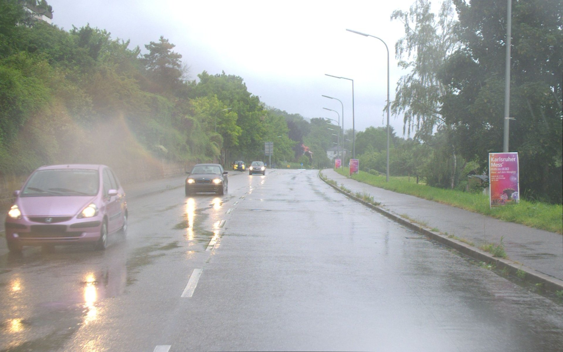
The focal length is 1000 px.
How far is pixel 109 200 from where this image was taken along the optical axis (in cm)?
1802

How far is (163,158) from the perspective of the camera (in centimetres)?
6978

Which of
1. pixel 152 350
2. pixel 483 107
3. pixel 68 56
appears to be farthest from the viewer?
pixel 68 56

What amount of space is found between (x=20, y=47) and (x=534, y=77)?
72.3 ft

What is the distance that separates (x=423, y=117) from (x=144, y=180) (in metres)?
24.7

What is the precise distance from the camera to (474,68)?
44195mm

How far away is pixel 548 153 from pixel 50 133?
20.1 m

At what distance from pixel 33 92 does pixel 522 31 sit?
19.7 m

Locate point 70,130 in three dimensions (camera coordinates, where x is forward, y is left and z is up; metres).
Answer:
(40.18, 8.36, 1.66)

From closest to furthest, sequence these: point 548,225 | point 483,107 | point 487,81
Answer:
1. point 548,225
2. point 483,107
3. point 487,81

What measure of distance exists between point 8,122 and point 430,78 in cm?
4695

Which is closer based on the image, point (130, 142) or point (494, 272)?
point (494, 272)

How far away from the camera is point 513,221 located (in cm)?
2381

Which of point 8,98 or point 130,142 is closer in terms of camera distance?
point 8,98

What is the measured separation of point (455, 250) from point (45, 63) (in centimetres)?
2363

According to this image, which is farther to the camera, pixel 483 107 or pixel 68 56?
pixel 68 56

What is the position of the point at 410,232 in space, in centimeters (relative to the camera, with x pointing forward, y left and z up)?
(2297, -300, -137)

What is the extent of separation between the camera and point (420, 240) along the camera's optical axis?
69.0ft

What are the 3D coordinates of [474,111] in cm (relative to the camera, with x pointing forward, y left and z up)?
(4402, -852, 266)

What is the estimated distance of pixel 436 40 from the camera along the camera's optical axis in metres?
74.5

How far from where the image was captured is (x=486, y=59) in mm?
46207

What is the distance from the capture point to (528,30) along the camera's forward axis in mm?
40961

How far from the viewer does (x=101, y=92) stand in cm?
4536
